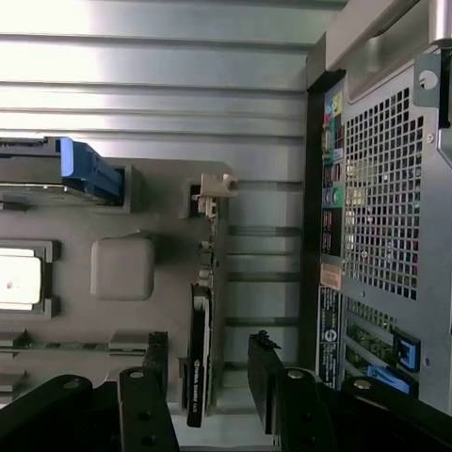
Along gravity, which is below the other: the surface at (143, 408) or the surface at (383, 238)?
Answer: The surface at (383, 238) is lower.
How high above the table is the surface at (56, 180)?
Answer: It's 6.2 inches up.
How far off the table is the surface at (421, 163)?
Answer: It's 5.6 inches up.
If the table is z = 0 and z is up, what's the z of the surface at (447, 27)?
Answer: It's 6.3 inches up.
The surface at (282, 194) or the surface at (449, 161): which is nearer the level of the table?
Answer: The surface at (282, 194) is lower.
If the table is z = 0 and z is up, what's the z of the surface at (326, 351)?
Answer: It's 0.7 inches up.
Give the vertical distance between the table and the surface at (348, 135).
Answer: It's 2.3 inches up.
